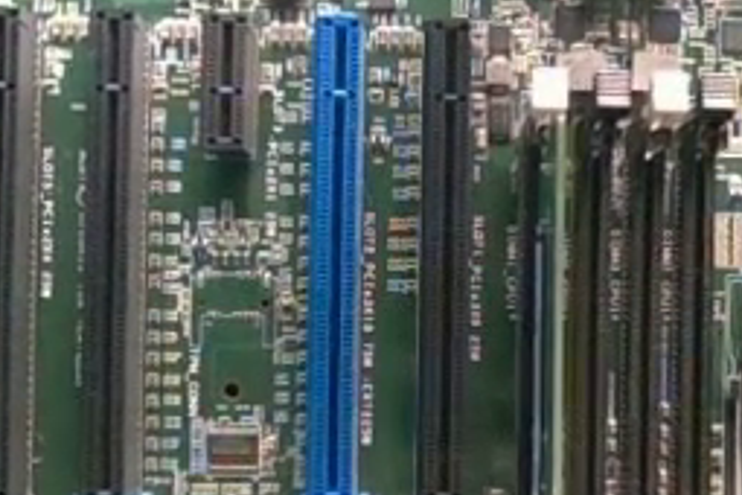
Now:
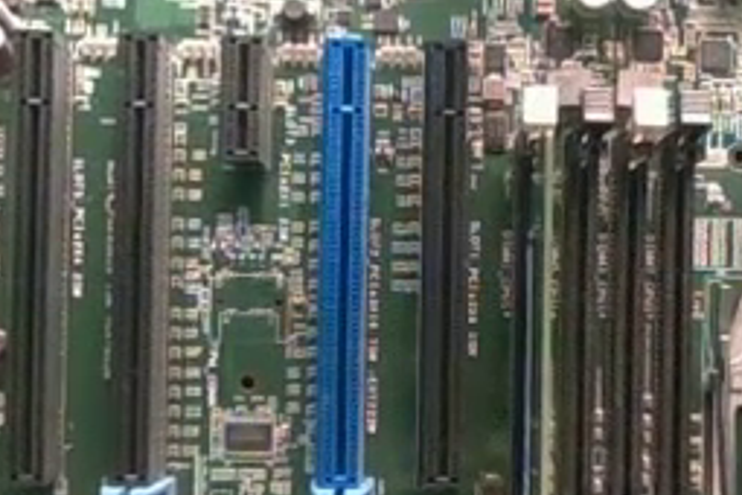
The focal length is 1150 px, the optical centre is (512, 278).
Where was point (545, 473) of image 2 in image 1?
[556, 488]
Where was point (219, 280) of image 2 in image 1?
[201, 280]
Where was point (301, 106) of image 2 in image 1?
[289, 90]
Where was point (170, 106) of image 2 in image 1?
[147, 90]
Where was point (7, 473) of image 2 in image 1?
out of view
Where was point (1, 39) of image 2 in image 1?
out of view
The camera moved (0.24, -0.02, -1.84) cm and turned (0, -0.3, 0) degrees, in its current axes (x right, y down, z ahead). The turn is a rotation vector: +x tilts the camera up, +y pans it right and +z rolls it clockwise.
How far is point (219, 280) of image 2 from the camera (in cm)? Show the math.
In image 1: (201, 280)
Lens distortion: small
Corrected for the turn = (201, 280) rotated by (0, 0.3, 0) degrees = (207, 280)
Disparity in x = 207 - 219 = -12 px
Pixels from centre = 207 - 512 = -305 px
Depth = (focal length · move right - pixels from centre · move ahead) / disparity = (1150 · 0.24 - (-305) · (-1.84)) / (-12) = (276 - 561.2) / (-12) = -285.2 / (-12) = 23.8 cm
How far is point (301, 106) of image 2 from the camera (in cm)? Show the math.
In image 1: (289, 90)
Lens distortion: small
Corrected for the turn = (289, 90) rotated by (0, 0.3, 0) degrees = (295, 90)
Disparity in y = 90 - 106 = -16 px
Pixels from centre = 90 - 278 = -188 px
Depth = (focal length · move down - pixels from centre · move ahead) / disparity = (1150 · (-0.02) - (-188) · (-1.84)) / (-16) = (-23 - 345.92) / (-16) = -368.92 / (-16) = 23.1 cm
